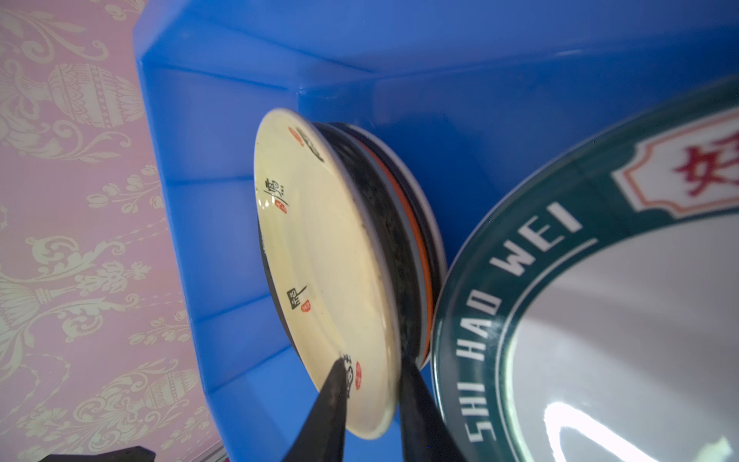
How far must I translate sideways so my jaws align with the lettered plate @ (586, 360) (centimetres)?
7.2 cm right
